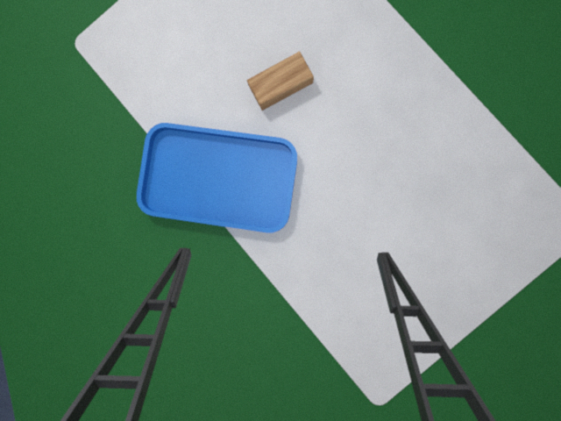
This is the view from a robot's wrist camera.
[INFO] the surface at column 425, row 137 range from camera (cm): 37
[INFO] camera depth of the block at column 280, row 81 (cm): 36
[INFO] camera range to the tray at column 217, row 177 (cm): 38
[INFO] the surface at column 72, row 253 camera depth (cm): 39
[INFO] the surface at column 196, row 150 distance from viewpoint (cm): 38
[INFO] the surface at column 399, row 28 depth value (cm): 38
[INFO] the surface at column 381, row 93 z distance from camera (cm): 37
